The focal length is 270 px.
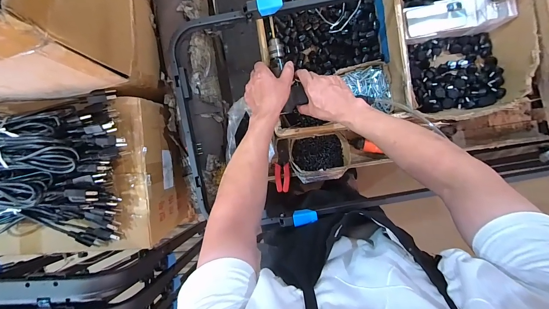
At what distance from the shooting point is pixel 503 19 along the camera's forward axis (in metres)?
0.720

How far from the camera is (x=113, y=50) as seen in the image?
1.660 feet

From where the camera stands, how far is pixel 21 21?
1.053ft

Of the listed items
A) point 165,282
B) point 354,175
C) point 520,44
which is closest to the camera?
point 165,282

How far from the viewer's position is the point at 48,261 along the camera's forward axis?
34.81 inches

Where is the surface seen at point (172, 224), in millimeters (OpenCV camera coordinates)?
(-275, 187, 729)

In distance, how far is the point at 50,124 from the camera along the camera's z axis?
513mm

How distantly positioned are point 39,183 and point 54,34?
11.86 inches

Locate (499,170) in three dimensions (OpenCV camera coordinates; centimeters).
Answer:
(78.5, 5.6, 94.6)

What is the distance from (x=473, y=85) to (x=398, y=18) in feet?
1.091

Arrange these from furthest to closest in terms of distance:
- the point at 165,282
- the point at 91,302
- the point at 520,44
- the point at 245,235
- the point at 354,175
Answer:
1. the point at 354,175
2. the point at 520,44
3. the point at 165,282
4. the point at 91,302
5. the point at 245,235

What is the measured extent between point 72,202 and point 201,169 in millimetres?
258

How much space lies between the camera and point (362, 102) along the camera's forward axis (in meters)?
0.555

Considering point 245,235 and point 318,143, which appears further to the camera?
point 318,143

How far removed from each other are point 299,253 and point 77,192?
0.440 m

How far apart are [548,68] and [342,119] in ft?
1.963

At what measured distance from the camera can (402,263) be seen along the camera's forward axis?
1.119 feet

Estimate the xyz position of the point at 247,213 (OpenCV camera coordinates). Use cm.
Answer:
(-4.6, 10.2, 46.6)

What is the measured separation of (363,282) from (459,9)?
0.765 m

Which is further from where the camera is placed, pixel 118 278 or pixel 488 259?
pixel 118 278

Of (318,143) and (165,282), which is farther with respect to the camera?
(318,143)

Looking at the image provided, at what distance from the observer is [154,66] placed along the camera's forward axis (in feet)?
2.173

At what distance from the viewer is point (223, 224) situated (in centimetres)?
44.7
